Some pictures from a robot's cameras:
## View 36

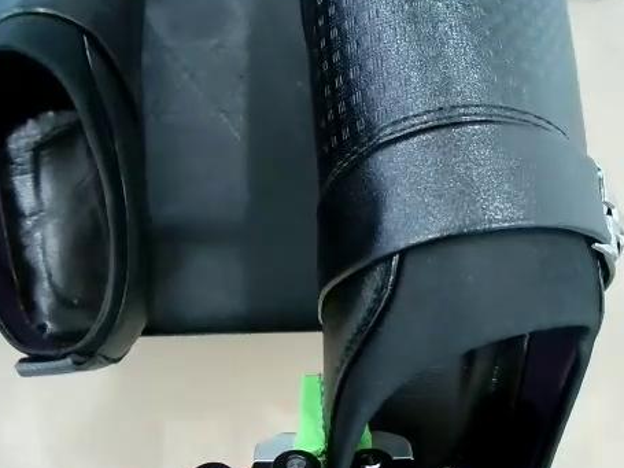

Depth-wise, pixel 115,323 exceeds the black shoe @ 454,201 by 3 inches.
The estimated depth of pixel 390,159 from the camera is 4 inches.
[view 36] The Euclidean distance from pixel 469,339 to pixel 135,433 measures 11 inches.
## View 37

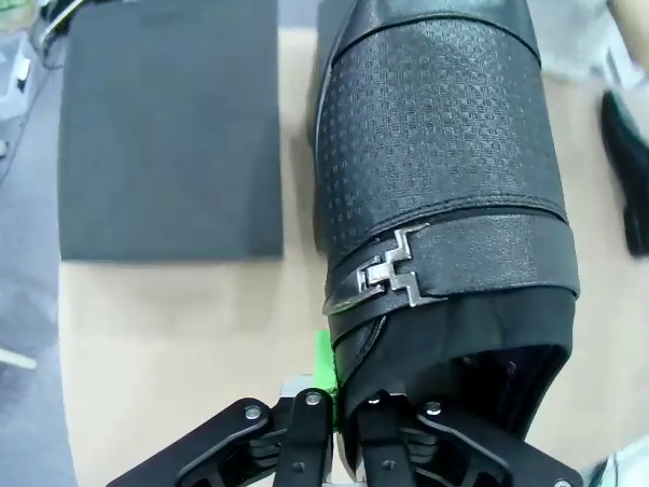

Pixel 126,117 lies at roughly 12 inches from the camera.
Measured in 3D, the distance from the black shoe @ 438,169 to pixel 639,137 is 22 inches.
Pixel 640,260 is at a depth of 18 inches.
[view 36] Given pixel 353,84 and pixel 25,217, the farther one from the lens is pixel 25,217.
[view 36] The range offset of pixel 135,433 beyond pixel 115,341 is 5 inches.
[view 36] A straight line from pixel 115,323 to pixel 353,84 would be 5 inches long.
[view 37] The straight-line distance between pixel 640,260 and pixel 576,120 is 9 inches.
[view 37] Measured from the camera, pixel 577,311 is 17 inches away.
